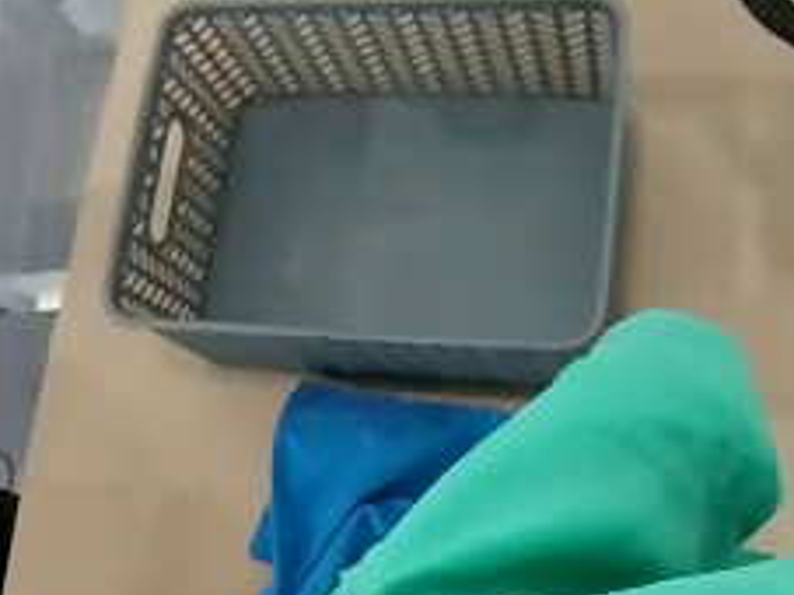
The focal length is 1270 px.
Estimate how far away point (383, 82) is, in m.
0.866
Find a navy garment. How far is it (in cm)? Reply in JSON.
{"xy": [358, 456], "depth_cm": 74.3}
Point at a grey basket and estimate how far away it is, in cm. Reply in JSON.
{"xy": [376, 187], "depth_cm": 86.8}
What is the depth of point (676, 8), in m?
0.855
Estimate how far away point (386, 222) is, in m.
0.858
